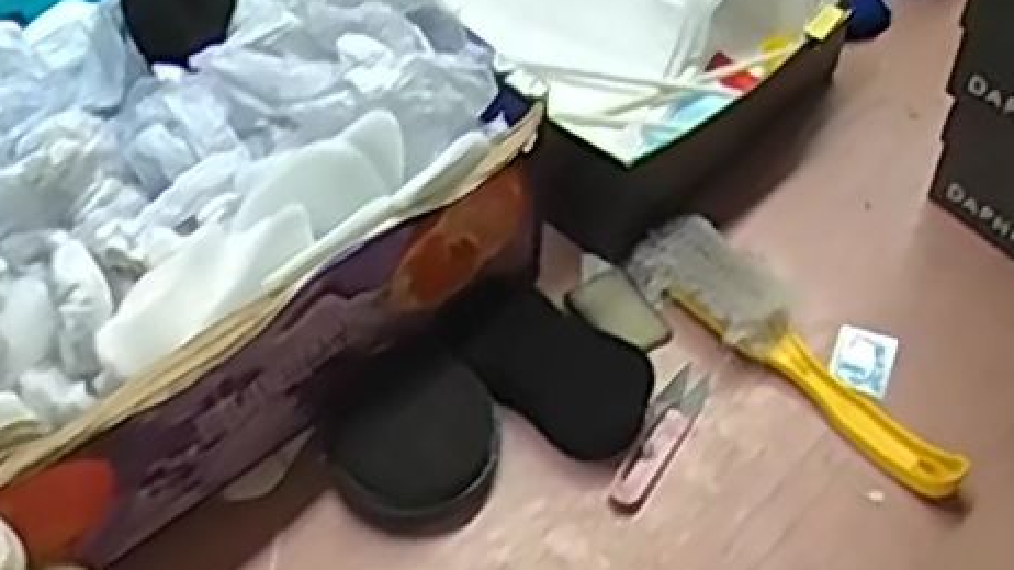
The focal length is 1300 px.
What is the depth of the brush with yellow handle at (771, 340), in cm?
76.8
